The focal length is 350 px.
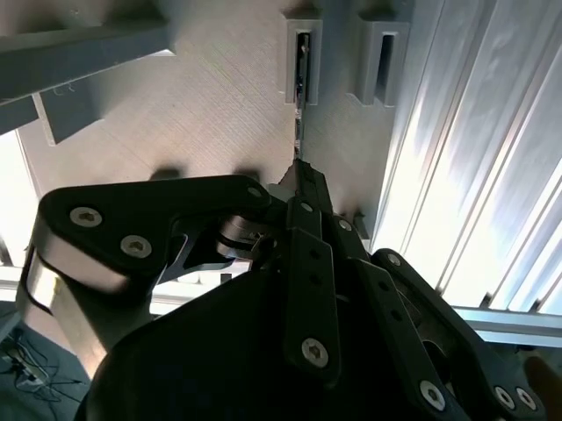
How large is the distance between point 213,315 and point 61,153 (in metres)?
0.177

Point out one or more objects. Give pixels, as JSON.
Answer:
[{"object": "shiny metal band", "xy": [53, 280]}]

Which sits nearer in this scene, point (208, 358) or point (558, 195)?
point (208, 358)

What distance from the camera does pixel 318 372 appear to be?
0.063 meters

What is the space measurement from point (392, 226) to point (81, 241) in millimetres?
194

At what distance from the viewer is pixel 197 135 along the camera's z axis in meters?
0.193

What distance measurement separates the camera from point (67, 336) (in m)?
0.077

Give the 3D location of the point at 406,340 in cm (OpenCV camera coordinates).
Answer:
(2.9, 3.0, 7.9)

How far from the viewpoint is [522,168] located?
205 millimetres

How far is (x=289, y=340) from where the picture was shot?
67 mm

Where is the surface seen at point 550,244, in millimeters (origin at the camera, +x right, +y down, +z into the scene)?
(183, 25, 232)

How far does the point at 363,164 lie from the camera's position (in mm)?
199

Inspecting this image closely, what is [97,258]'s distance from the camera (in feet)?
0.233

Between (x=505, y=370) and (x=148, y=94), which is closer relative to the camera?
(x=505, y=370)

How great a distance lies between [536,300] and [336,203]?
0.182 meters

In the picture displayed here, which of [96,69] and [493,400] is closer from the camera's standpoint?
[493,400]

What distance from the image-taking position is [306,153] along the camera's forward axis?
0.197 meters

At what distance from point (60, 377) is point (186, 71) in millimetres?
2093
